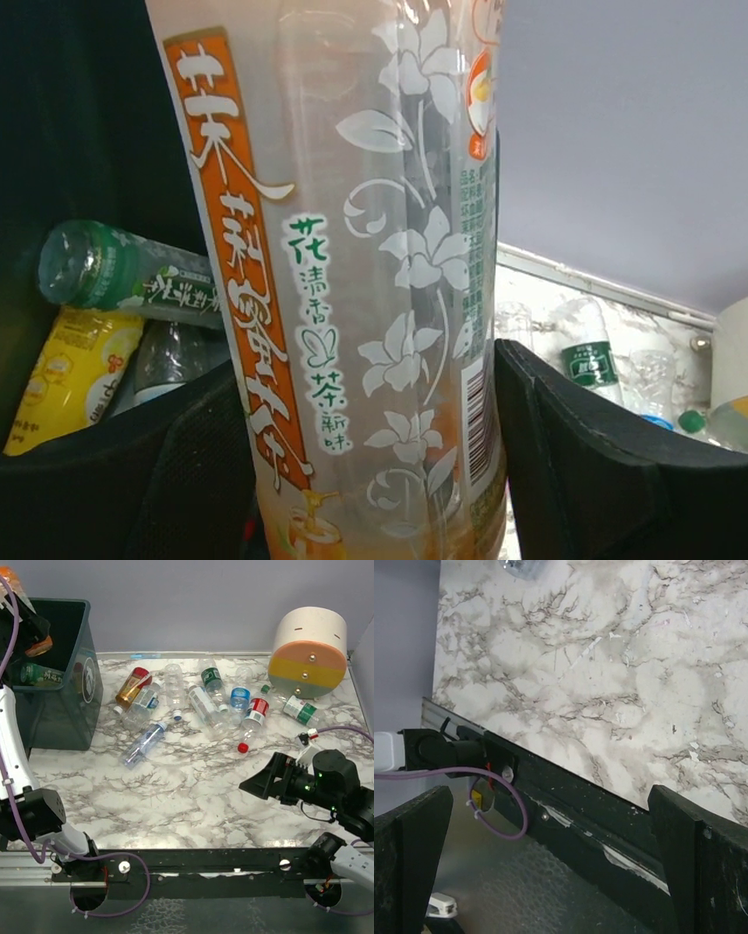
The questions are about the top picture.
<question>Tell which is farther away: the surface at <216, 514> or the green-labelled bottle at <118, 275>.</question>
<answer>the green-labelled bottle at <118, 275></answer>
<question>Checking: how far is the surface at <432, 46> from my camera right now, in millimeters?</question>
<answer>roughly 74 millimeters</answer>
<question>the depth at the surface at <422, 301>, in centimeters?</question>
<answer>roughly 8.7 centimeters</answer>
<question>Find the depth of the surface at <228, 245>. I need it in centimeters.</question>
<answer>roughly 8.8 centimeters</answer>
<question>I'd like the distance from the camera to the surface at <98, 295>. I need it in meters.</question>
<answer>roughly 0.364 meters</answer>
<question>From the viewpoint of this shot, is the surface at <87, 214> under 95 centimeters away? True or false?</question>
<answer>true</answer>
